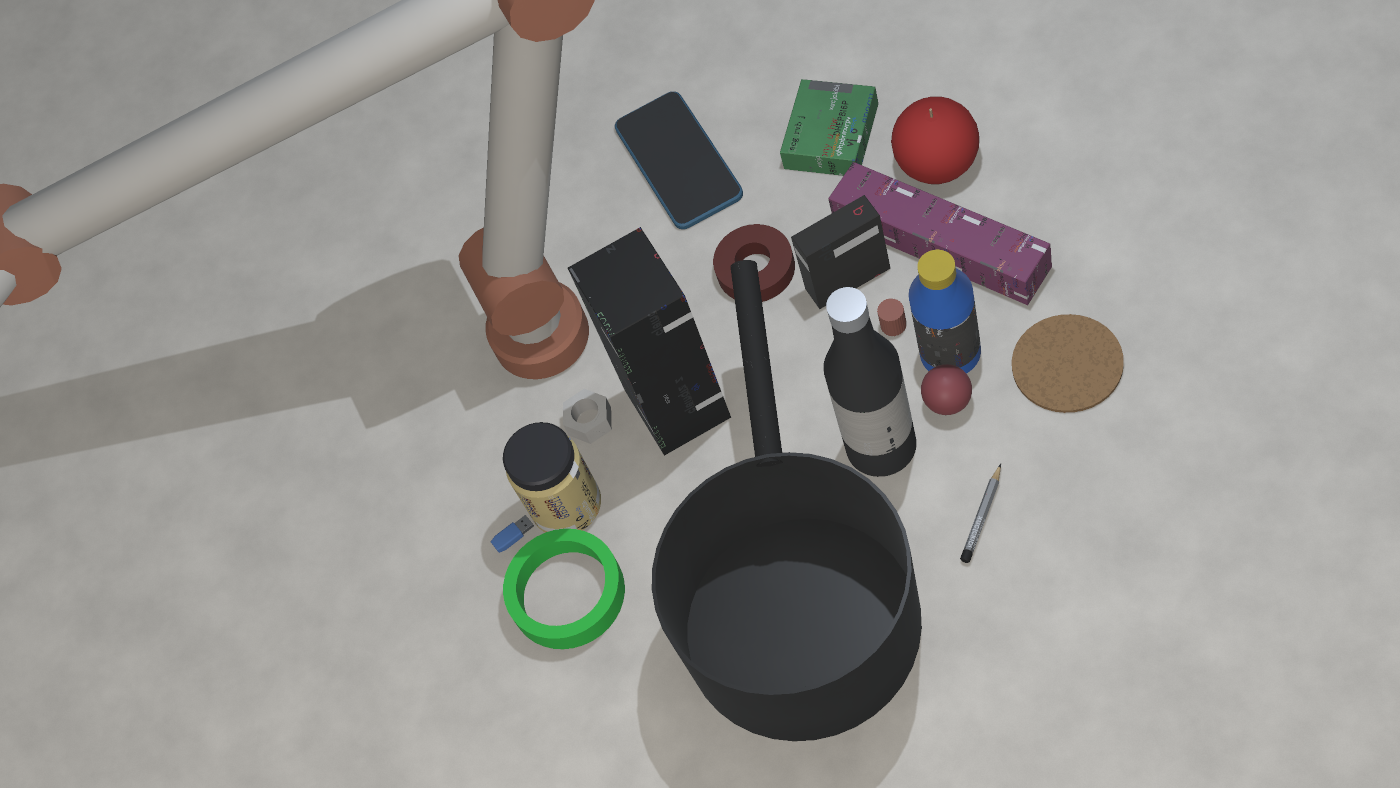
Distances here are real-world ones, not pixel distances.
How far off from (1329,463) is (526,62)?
710 millimetres

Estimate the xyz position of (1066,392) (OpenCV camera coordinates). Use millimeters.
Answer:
(306, -1, 1663)

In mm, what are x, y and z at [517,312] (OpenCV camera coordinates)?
(-154, -69, 1683)

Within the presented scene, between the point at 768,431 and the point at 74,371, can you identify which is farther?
the point at 74,371

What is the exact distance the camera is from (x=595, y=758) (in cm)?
159.3

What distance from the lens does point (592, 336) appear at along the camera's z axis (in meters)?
1.78

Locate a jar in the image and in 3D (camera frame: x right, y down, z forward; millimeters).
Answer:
(551, 478), at (-120, 68, 1605)

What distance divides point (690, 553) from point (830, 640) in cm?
13.2

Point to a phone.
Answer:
(678,160)

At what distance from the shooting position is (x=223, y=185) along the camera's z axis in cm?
195.0

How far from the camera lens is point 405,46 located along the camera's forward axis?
1.46 metres

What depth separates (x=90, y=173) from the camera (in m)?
1.56

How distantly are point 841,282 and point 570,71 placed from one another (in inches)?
15.18

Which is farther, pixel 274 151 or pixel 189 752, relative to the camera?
pixel 274 151

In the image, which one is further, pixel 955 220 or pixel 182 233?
pixel 182 233

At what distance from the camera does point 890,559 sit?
5.320 feet

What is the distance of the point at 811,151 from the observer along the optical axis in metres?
1.80

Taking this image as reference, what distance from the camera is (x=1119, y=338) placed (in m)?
1.68

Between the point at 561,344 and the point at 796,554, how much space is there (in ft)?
0.94
